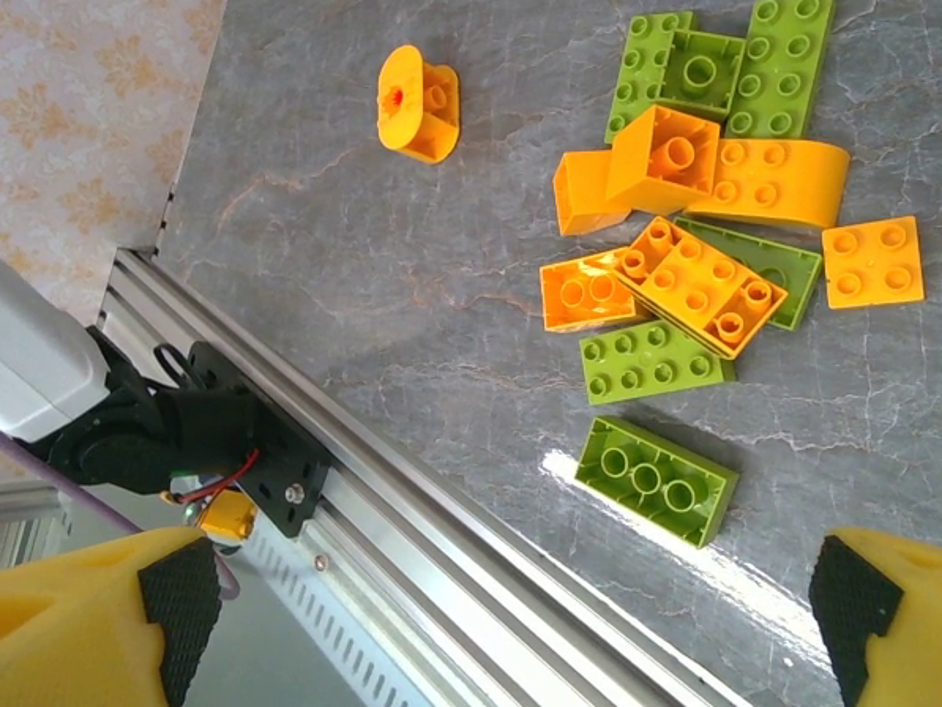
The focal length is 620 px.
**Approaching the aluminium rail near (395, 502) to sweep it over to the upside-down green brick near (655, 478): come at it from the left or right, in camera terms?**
left

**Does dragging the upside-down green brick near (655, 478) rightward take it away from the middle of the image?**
yes

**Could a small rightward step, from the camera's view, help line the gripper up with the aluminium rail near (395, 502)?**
no

